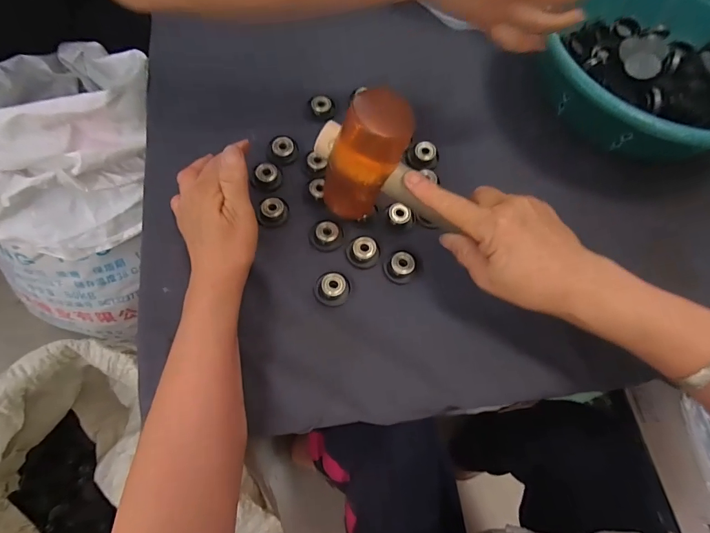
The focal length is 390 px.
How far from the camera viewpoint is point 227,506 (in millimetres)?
267

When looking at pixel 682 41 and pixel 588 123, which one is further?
pixel 682 41

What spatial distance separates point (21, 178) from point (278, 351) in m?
0.37

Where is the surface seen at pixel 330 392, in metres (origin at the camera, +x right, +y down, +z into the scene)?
(-0.021, 0.105, 0.320)

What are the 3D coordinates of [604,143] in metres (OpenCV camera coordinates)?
(0.255, -0.125, 0.422)

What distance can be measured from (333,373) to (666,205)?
1.243 ft

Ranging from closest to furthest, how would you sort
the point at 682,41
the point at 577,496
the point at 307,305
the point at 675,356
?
the point at 675,356 < the point at 307,305 < the point at 577,496 < the point at 682,41

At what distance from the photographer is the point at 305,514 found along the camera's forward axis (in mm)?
719

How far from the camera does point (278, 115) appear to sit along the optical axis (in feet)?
1.42

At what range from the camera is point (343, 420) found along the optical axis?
1.028 feet

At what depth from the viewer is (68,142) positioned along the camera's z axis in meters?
0.44

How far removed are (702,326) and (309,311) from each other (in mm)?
278

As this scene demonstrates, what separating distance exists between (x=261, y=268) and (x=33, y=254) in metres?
0.38

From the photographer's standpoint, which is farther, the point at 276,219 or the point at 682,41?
the point at 682,41

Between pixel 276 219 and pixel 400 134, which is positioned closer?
pixel 400 134

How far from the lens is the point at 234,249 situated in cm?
30.5

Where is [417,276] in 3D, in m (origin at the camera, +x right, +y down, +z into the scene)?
(0.057, 0.010, 0.372)

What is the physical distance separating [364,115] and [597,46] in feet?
1.15

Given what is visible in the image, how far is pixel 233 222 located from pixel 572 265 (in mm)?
251

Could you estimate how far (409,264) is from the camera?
364 mm

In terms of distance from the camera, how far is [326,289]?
1.138 ft

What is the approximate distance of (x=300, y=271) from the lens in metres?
0.36

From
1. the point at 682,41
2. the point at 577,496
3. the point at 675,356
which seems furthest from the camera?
the point at 682,41
